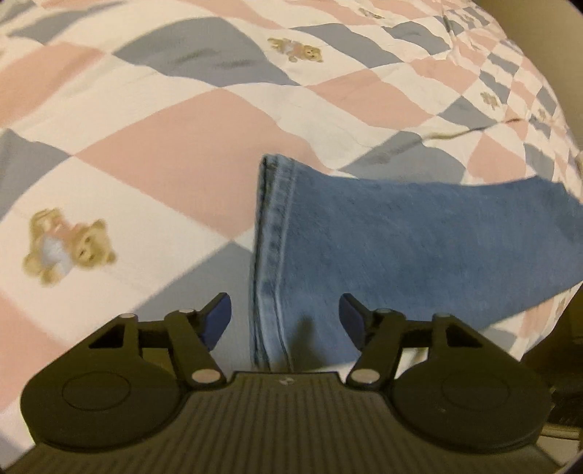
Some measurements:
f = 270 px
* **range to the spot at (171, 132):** 19.3 centimeters.
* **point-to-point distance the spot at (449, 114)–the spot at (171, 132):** 44.8 centimeters.
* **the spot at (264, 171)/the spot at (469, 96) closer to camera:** The spot at (264, 171).
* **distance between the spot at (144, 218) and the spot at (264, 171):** 9.4 centimeters.
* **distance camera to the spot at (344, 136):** 29.0 centimeters.
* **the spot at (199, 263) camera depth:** 17.9 centimeters.
